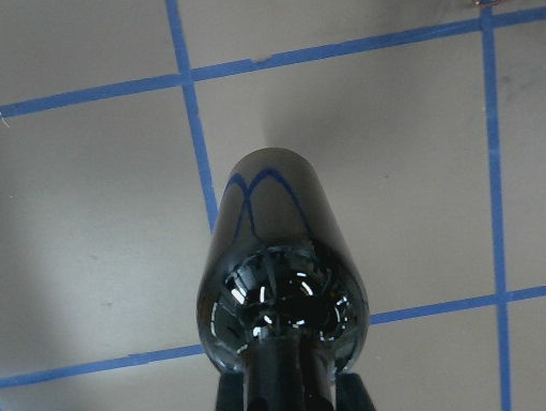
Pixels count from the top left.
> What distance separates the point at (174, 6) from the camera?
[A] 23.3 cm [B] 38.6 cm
[B]
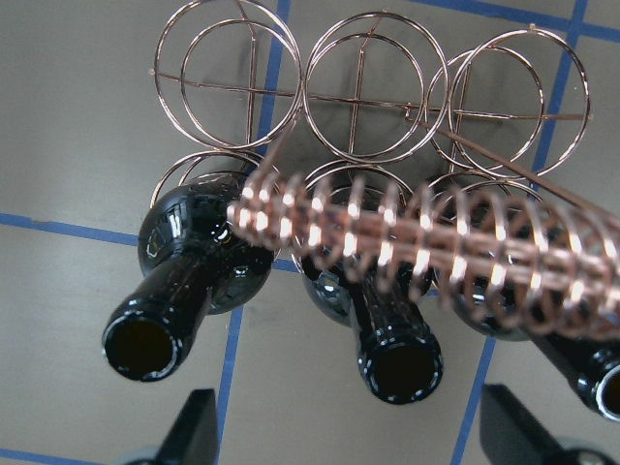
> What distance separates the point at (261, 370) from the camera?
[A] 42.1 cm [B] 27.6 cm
[A]
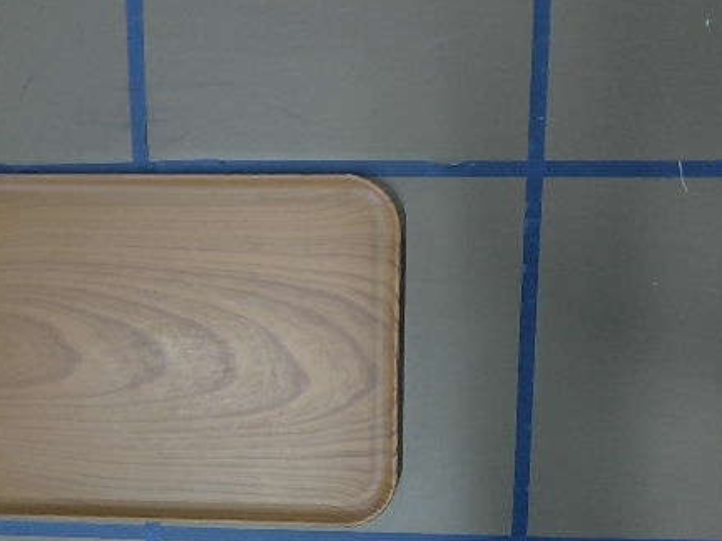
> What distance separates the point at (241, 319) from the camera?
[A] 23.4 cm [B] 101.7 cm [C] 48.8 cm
[C]
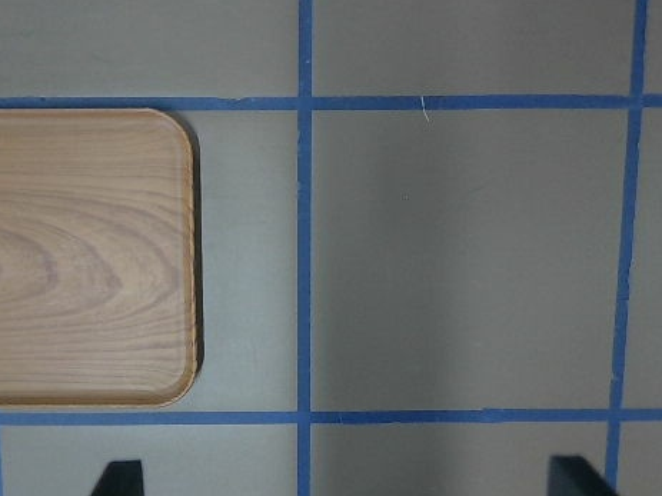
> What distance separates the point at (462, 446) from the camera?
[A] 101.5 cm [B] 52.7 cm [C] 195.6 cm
[B]
